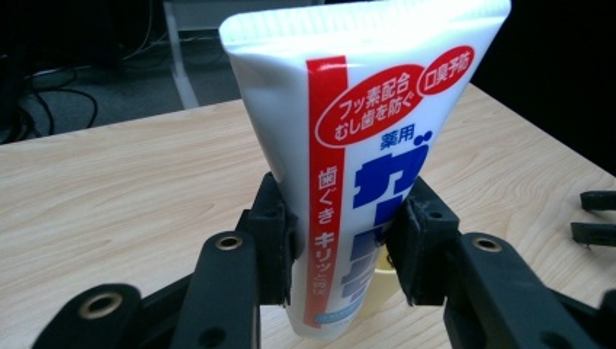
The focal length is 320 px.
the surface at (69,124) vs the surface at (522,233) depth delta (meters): 0.88
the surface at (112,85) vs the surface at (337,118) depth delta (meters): 1.39
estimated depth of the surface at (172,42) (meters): 1.39
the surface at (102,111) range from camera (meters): 1.32
